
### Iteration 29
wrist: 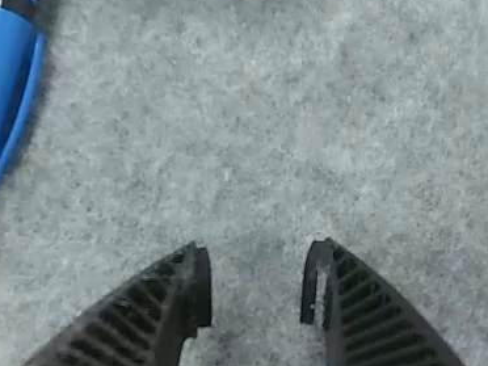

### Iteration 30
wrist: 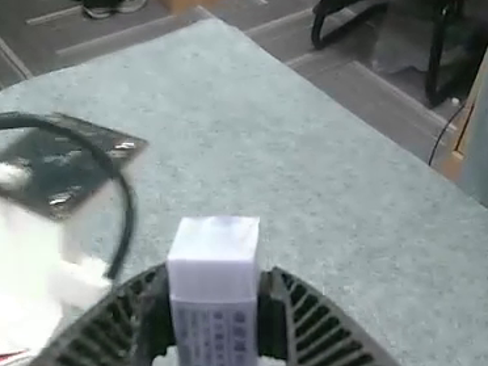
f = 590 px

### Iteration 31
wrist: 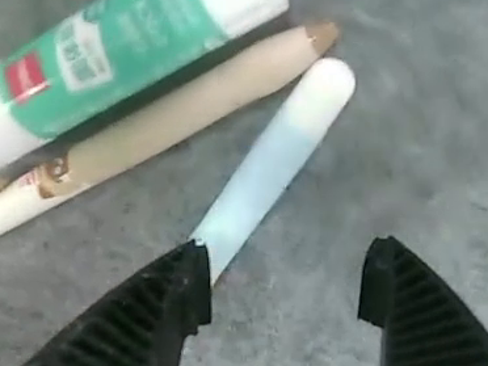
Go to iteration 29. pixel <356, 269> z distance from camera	11.9 centimetres.
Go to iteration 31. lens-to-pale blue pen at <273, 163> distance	13.3 centimetres.

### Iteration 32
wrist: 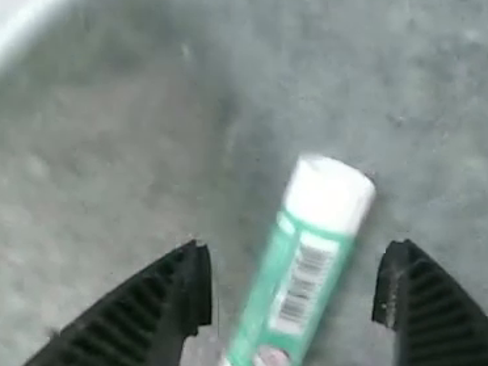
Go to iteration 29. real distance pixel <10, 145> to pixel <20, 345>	4.4 centimetres.
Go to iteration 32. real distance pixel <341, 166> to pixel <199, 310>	5.2 centimetres.
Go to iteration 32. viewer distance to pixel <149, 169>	16.2 centimetres.
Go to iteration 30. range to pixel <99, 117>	59.0 centimetres.
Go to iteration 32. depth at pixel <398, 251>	13.1 centimetres.
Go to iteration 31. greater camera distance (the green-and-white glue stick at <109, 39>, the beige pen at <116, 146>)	The beige pen.
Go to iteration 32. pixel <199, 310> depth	12.7 centimetres.
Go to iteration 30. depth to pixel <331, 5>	180.1 centimetres.
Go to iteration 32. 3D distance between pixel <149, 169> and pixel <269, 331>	5.4 centimetres.
